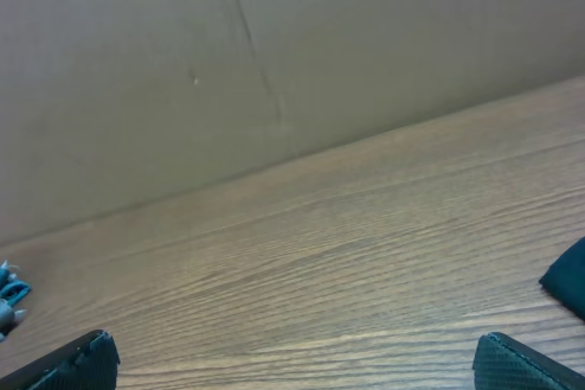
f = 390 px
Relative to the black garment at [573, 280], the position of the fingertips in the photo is lower.
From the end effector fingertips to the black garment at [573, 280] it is 0.256 m.
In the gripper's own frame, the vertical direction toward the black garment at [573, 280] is down.
